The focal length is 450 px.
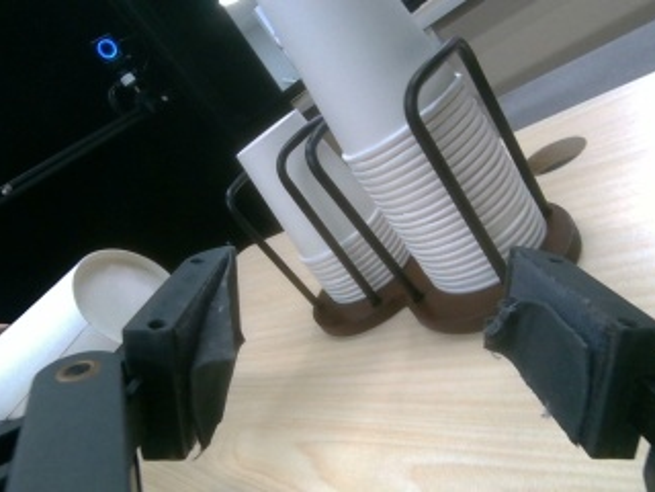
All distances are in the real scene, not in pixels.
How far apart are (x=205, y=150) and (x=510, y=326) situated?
4.911 ft

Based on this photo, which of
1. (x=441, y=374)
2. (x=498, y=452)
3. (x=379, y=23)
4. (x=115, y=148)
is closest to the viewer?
(x=498, y=452)

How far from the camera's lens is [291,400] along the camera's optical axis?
30.1 centimetres

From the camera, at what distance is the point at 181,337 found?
0.071 m

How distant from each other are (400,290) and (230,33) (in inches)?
51.41

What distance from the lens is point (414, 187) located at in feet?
0.726

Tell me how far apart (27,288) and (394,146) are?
4.134 ft

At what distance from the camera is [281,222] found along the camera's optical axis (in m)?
0.320

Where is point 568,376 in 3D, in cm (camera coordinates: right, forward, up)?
(4.2, 7.7, -2.3)

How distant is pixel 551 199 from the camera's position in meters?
0.292

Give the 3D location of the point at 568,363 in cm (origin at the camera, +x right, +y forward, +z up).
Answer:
(4.2, 7.7, -2.1)

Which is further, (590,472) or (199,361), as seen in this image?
(590,472)

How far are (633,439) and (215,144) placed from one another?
153.3 cm

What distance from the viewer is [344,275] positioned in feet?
1.039

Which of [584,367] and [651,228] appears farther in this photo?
[651,228]

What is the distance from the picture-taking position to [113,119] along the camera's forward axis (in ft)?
4.404

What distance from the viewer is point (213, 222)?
4.855 ft

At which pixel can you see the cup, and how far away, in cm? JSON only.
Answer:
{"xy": [52, 329], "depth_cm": 19.4}
